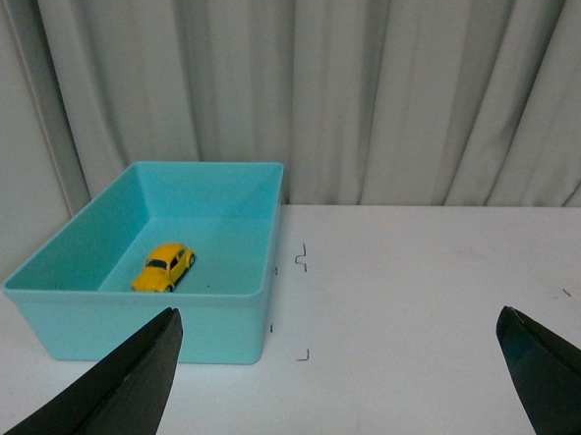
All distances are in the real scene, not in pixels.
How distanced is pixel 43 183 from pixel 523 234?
74.2 cm

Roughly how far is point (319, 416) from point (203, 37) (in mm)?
487

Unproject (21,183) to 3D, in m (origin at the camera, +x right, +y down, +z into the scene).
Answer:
(-0.366, -0.047, 0.538)

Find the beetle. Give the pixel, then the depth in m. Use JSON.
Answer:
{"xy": [165, 267], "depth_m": 0.472}

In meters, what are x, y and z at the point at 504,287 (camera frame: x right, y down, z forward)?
(0.284, 0.092, 0.508)

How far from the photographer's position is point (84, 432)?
0.206 feet

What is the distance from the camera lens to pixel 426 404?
14.27 inches

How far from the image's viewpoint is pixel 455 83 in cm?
54.9

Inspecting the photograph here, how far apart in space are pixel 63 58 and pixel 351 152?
0.42 meters

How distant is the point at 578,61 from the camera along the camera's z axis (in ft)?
1.71

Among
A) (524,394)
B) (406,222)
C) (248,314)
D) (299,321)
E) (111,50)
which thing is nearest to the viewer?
(524,394)

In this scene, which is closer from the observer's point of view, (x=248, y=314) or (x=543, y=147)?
(x=248, y=314)

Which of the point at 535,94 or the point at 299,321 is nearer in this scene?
the point at 299,321

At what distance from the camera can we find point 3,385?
38.0 cm

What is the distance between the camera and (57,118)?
1.899 ft

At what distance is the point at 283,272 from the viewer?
53.1 centimetres

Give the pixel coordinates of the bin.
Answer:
[102, 326]

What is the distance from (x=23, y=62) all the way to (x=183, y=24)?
0.704ft

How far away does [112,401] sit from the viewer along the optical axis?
0.07 meters
